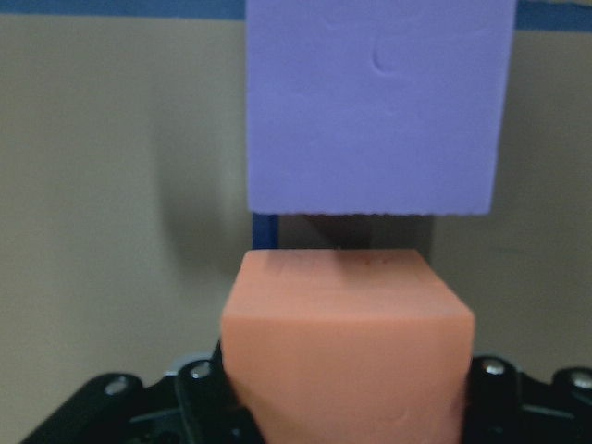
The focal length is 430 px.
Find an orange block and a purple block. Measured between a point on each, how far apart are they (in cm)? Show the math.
Orange block: pixel (348, 342), depth ≈ 10.4 cm
Purple block: pixel (375, 96), depth ≈ 9.5 cm
Difference across the image ≈ 5.8 cm
Depth difference = 10.4 − 9.5 = 0.9 cm
Total distance = √(difference across the image² + depth difference²) = √(5.8² + 0.9²) = 5.9 cm
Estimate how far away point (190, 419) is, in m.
0.092
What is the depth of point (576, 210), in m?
0.158
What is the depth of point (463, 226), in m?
0.160
